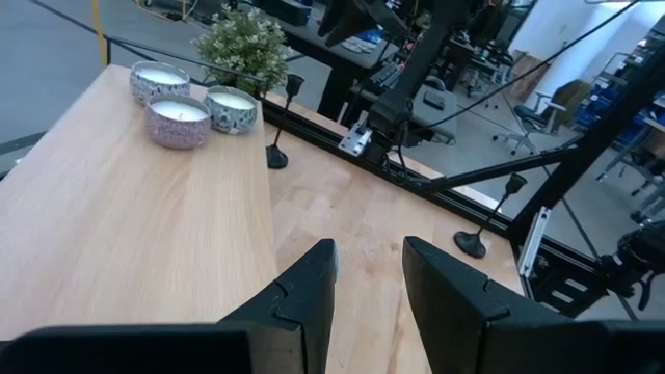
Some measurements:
which way to nudge the arm for the patterned candle bowl near (158, 78), left or right

Left, as far as I can tell.

tcp to the patterned candle bowl near (158, 78) along the approach axis, how far
Answer in centimetres.

29.1 cm forward.

